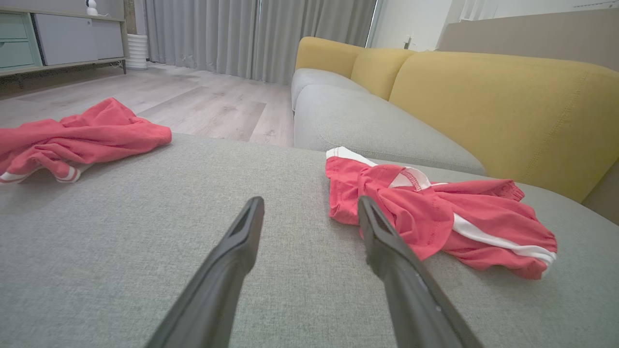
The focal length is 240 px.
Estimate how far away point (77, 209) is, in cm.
21.4
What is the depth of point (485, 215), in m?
0.239
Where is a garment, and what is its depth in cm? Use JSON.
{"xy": [467, 219], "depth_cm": 23.7}
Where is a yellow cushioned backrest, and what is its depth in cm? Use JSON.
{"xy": [525, 109], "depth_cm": 66.4}
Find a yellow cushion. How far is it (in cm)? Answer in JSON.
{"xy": [325, 54], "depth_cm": 256.9}
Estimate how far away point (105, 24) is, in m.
1.940
